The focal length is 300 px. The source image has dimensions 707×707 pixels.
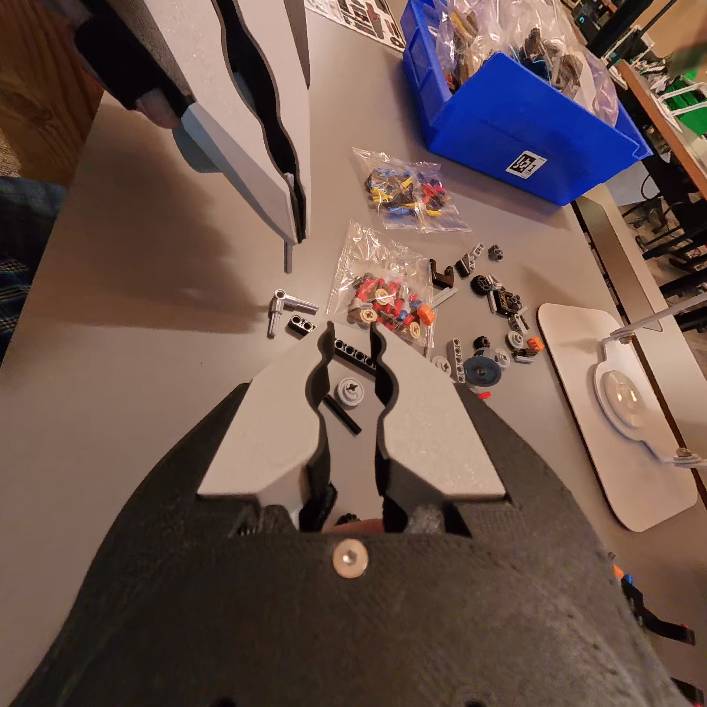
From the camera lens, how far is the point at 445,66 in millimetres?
349

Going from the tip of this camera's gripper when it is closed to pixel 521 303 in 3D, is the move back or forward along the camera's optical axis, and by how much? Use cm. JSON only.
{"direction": "forward", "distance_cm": 15.3}

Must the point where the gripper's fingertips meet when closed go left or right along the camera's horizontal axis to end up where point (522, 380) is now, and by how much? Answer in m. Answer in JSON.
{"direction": "right", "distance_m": 0.156}

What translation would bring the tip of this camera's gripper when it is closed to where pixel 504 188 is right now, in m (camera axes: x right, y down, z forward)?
(0.204, -0.208, 0.248)

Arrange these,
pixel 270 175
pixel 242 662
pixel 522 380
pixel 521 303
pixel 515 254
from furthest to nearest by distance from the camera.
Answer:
pixel 515 254
pixel 521 303
pixel 522 380
pixel 270 175
pixel 242 662

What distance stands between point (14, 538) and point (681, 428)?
588 mm

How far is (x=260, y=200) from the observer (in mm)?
135

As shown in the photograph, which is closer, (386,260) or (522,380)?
(386,260)

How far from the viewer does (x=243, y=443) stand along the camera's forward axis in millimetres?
73

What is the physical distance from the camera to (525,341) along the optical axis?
298 mm

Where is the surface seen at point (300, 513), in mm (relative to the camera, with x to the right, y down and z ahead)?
(-28, 85, 158)

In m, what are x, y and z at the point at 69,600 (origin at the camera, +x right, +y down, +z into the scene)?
(-0.110, 0.095, 0.114)

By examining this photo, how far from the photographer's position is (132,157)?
0.19 meters

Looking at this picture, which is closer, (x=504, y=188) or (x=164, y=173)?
(x=164, y=173)

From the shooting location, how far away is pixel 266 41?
4.80 inches

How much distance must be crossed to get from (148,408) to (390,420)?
5.15 inches

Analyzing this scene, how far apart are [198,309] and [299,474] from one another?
0.472 feet

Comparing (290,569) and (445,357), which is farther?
(445,357)

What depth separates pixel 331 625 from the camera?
1.67 inches

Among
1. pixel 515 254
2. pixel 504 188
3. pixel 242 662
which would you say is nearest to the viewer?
pixel 242 662

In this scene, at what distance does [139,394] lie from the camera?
14.8cm

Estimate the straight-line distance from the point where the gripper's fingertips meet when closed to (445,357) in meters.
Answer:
0.12

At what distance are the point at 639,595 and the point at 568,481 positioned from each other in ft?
0.29

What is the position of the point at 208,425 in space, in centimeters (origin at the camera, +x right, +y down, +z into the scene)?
(-3.8, 1.9, 7.8)

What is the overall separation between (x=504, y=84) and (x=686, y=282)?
194.8 centimetres

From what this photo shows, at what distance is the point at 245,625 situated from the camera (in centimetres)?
4.2

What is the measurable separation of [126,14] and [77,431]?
15.5 cm
